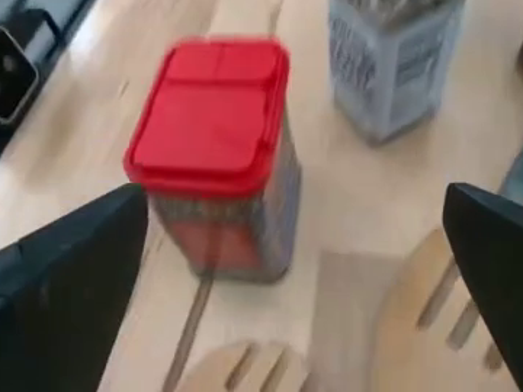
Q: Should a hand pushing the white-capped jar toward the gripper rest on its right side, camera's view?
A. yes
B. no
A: A
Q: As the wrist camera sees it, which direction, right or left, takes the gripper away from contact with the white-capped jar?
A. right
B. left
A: B
